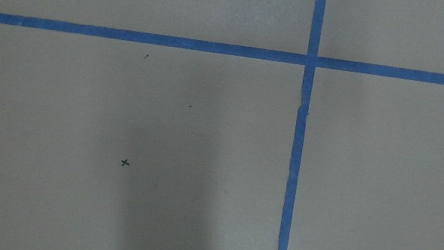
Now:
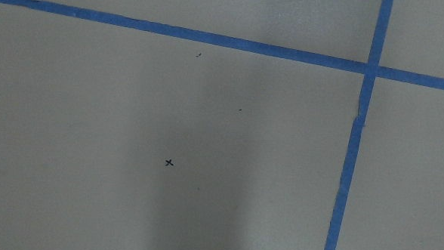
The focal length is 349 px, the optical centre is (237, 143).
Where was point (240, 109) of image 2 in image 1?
[190, 105]
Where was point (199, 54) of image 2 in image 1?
[146, 55]
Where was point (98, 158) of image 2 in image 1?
[54, 163]
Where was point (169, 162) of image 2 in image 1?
[125, 161]
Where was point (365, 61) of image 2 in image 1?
[305, 53]
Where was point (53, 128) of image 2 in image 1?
[6, 136]
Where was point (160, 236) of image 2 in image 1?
[122, 234]
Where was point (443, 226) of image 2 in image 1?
[387, 202]
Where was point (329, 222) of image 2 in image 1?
[282, 207]
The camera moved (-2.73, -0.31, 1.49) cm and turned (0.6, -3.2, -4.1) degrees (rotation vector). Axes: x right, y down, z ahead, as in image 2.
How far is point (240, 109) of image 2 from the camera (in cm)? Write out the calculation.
In image 1: (190, 105)
Lens distortion: small
Without the rotation = (190, 105) rotated by (-0.6, 3.2, 4.1) degrees = (212, 106)
Parallax in x = 212 - 240 = -28 px
Pixels from centre = 212 - 237 = -25 px
Depth = (focal length × move right - pixels from centre × move ahead) / parallax = (349 × (-2.73) - (-25) × 1.49) / (-28) = (-952.77 - (-37.25)) / (-28) = -915.52 / (-28) = 32.7 cm
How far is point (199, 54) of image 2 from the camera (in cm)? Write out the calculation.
In image 1: (146, 55)
Lens distortion: small
Without the rotation = (146, 55) rotated by (-0.6, 3.2, 4.1) degrees = (173, 54)
Parallax in x = 173 - 199 = -26 px
Pixels from centre = 173 - 237 = -64 px
Depth = (focal length × move right - pixels from centre × move ahead) / parallax = (349 × (-2.73) - (-64) × 1.49) / (-26) = (-952.77 - (-95.36)) / (-26) = -857.41 / (-26) = 33.0 cm
